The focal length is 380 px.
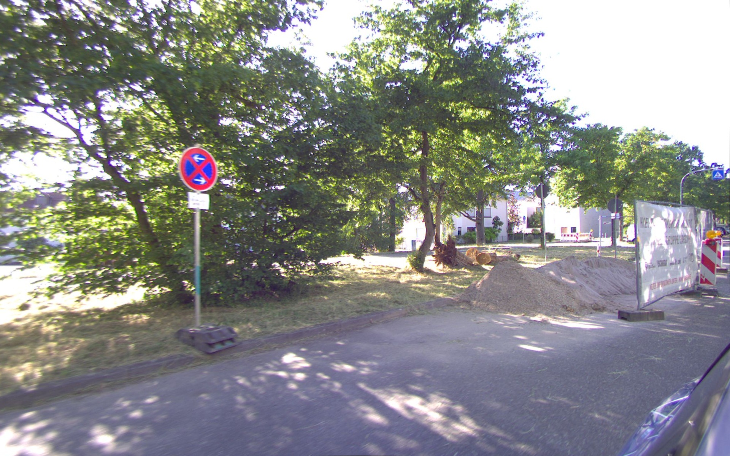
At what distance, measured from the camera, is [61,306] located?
7986 mm

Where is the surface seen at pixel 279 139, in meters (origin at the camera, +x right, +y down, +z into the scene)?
(-1.62, -1.63, 7.57)

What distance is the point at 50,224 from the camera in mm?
7786

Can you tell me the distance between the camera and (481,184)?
46.0ft

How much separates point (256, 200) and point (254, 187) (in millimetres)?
275

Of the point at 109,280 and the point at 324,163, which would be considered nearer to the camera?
the point at 109,280

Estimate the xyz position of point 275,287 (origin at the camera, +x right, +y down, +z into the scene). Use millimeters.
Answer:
(-2246, 1632, 9963)

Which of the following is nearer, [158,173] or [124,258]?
[158,173]

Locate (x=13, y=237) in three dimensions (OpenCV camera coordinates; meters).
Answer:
(-6.79, 0.26, 7.39)

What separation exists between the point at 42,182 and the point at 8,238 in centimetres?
114

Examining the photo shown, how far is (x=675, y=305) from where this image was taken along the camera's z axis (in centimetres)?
730

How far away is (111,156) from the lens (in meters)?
7.56

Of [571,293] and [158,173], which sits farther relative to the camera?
[571,293]

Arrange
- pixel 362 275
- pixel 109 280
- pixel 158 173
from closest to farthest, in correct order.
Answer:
pixel 158 173
pixel 109 280
pixel 362 275

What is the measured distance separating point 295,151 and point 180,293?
4033mm

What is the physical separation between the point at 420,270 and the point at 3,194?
37.3 feet

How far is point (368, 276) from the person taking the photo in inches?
472

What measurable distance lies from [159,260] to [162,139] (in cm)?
227

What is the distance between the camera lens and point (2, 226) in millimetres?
6626

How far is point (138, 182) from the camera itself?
20.2ft

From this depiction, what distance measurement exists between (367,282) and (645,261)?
6084mm

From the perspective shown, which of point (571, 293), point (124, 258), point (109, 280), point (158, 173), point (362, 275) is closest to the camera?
point (158, 173)

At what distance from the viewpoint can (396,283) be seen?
32.6 ft
